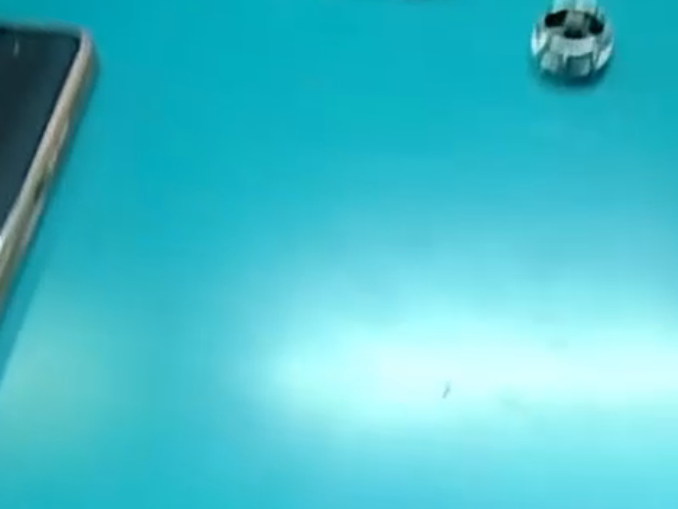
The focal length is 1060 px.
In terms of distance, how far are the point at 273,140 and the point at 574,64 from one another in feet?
0.571

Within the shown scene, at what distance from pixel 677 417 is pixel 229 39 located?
0.299m

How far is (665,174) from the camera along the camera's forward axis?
0.467 metres

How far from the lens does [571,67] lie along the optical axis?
1.084 feet

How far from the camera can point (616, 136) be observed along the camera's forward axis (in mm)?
461

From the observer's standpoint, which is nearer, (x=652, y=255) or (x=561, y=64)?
(x=561, y=64)

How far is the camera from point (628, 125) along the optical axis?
45.5 cm

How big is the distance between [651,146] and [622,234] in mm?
50

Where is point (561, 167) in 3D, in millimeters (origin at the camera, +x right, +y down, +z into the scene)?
(102, -40, 481)

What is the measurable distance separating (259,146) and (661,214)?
0.609 ft

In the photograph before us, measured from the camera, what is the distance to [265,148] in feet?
1.548

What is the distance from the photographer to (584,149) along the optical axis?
1.539 ft

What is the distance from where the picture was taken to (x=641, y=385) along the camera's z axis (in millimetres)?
544

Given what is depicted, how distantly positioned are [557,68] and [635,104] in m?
0.124

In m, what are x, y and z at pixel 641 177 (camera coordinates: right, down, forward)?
(0.137, -0.035, 0.473)

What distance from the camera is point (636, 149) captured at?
1.526ft

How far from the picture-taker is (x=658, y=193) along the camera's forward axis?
473mm

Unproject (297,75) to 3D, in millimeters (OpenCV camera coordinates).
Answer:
(-18, -77, 458)

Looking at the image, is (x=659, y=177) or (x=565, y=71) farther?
(x=659, y=177)

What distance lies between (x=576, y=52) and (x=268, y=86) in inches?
6.40
